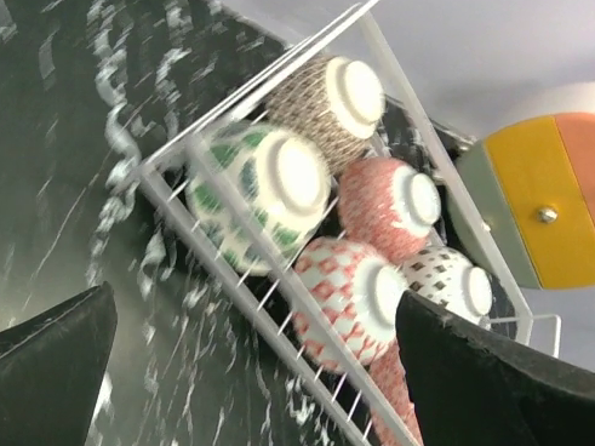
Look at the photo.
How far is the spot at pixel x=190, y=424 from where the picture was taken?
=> 13.3 in
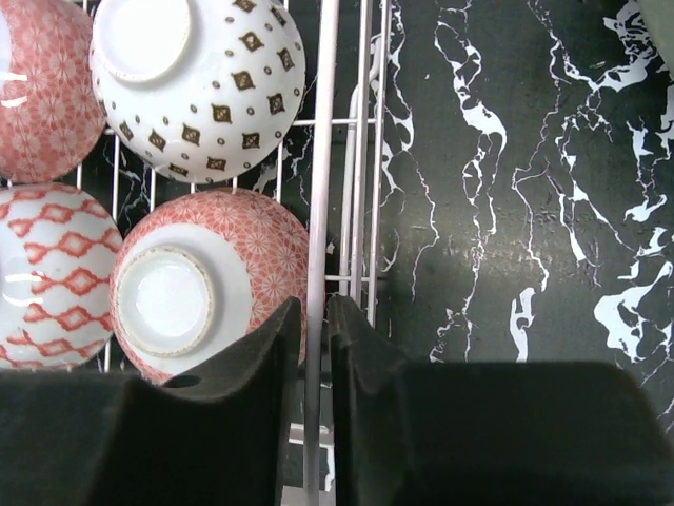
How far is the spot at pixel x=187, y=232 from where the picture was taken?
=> 7.4 in
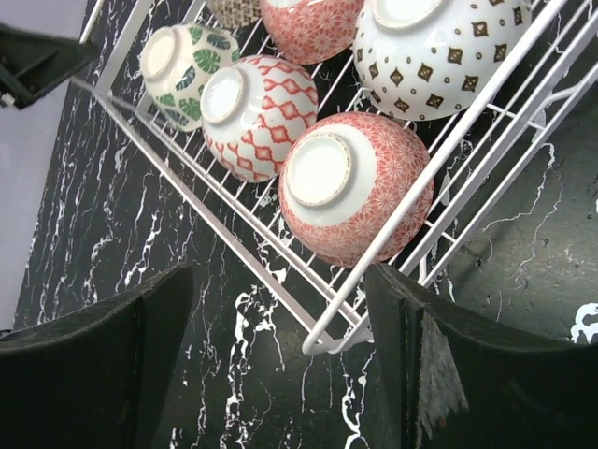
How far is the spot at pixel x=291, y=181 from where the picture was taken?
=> 9.6 in
